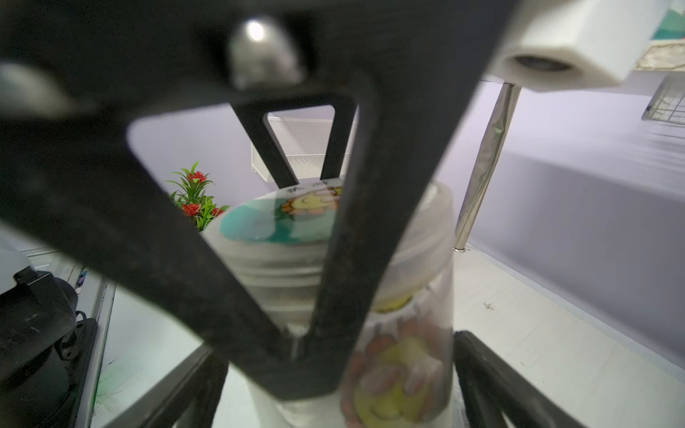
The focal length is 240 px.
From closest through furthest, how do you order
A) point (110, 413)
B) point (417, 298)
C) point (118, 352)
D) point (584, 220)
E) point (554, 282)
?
1. point (417, 298)
2. point (110, 413)
3. point (118, 352)
4. point (584, 220)
5. point (554, 282)

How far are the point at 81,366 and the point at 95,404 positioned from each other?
5.0cm

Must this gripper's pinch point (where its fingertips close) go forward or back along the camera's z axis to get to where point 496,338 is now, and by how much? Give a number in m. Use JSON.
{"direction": "forward", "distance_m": 0.201}

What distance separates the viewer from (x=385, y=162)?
2.9 centimetres

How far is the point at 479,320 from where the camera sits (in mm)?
316

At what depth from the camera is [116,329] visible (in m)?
0.316

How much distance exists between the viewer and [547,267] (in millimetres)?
521

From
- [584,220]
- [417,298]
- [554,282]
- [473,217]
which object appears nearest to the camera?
[417,298]

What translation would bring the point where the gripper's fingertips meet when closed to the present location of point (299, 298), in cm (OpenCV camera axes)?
(-0.9, -3.2, -4.3)

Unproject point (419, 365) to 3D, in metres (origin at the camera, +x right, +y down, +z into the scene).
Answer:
(0.022, 0.040, 0.066)

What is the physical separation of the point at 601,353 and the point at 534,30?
412 mm

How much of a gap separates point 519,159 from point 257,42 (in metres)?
0.663

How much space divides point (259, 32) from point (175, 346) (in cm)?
39.2

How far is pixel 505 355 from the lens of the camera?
0.911 ft

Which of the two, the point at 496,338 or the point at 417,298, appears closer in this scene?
the point at 417,298

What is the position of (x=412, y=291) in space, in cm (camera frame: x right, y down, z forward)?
(1.9, 2.0, 6.1)

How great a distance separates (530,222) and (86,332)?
79.1cm

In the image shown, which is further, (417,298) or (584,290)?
(584,290)

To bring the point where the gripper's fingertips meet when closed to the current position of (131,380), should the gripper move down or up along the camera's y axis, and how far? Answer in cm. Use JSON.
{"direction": "down", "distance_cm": 12.8}

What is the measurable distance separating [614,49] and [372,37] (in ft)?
0.274

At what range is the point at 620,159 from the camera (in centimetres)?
41.4

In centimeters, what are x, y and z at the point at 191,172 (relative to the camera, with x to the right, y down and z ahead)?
(-22.3, -5.2, 36.4)

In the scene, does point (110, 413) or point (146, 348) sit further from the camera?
point (146, 348)

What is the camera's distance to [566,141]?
18.40 inches

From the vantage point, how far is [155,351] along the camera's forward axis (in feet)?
0.977

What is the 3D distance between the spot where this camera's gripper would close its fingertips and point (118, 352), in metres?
0.351

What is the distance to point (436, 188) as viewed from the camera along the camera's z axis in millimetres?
78
